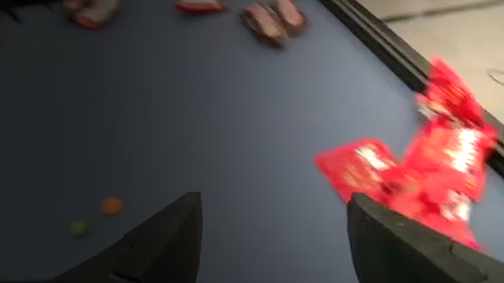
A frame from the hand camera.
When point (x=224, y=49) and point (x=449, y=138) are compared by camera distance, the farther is point (x=224, y=49).
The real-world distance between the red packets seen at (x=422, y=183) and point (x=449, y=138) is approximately 7.7 cm.
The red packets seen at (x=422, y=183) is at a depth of 30.1 cm.
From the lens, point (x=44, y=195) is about 31.5 cm away.
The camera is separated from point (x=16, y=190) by 31.8 cm.
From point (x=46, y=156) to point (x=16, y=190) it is 4.2 cm.
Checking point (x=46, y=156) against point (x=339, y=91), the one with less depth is point (x=46, y=156).
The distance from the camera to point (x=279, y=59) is 46.9 cm.
